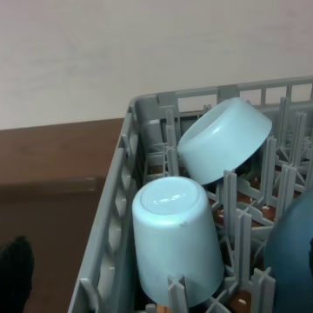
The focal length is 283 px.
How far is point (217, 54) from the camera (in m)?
0.548
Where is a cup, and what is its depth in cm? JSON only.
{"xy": [176, 230], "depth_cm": 19.3}
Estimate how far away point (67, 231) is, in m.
0.339
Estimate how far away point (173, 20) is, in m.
0.522
